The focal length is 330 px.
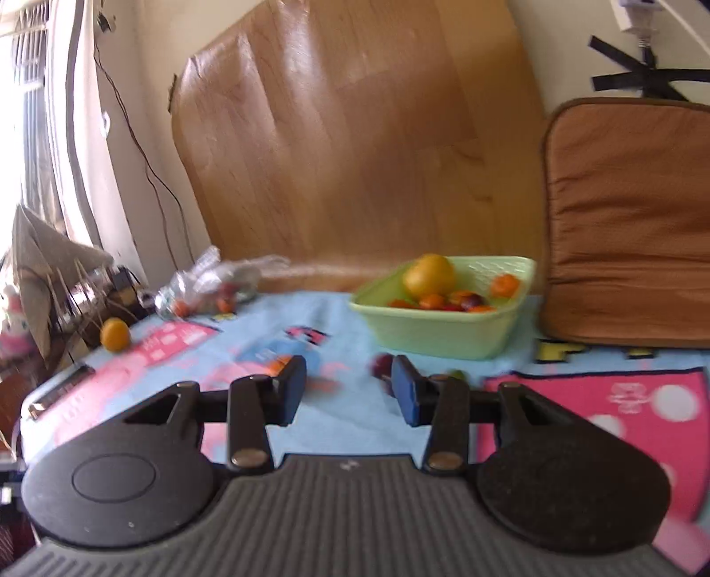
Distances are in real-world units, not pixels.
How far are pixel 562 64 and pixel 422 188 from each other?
26.3 centimetres

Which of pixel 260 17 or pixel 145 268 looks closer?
pixel 260 17

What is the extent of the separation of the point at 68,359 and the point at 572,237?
103.1 cm

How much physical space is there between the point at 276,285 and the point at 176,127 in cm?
48.2

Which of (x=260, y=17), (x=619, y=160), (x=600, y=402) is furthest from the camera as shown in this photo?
(x=260, y=17)

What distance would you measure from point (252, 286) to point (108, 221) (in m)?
0.662

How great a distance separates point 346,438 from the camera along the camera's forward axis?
227 millimetres

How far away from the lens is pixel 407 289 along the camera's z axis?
1.299ft

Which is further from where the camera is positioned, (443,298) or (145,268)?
(145,268)

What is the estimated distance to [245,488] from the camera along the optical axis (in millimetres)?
47

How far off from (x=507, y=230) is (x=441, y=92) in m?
0.198

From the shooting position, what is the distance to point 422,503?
44mm

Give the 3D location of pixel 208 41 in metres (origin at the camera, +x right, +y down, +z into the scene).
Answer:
(-0.303, -0.529, 0.522)

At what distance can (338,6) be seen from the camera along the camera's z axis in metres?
0.357

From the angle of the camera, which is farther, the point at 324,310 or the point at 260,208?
the point at 260,208

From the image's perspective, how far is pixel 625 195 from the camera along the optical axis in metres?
0.269

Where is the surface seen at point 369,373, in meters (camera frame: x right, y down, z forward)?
(0.020, 0.081, 0.301)

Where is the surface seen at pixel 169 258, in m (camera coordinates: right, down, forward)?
(-0.514, -0.079, 0.849)

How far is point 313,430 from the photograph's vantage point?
245mm

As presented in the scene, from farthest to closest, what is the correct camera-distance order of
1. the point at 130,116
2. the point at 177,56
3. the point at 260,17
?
the point at 130,116, the point at 177,56, the point at 260,17

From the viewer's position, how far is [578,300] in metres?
0.296

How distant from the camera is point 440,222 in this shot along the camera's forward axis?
451 mm

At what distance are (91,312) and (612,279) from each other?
1096 millimetres
